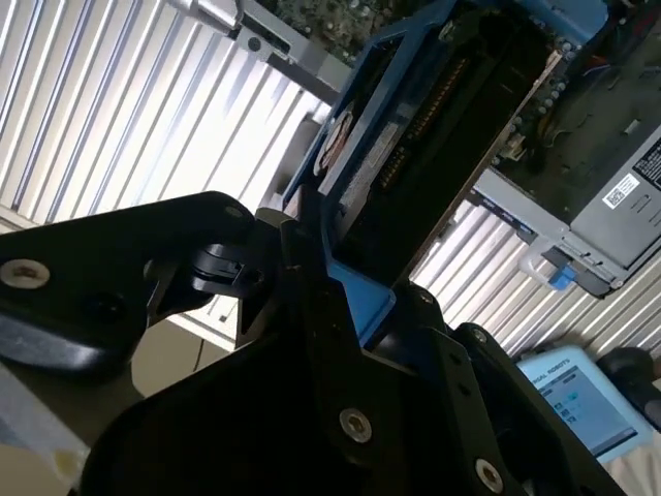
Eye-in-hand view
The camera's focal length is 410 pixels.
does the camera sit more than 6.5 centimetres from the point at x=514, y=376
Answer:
yep
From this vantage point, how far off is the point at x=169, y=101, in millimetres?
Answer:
440 millimetres from the camera.
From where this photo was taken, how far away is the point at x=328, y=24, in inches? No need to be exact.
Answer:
I'd say 15 inches.
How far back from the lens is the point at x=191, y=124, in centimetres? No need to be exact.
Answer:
45 centimetres from the camera.
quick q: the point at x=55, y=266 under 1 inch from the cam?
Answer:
nope
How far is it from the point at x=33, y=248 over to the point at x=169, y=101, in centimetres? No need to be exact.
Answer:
About 42 centimetres apart.
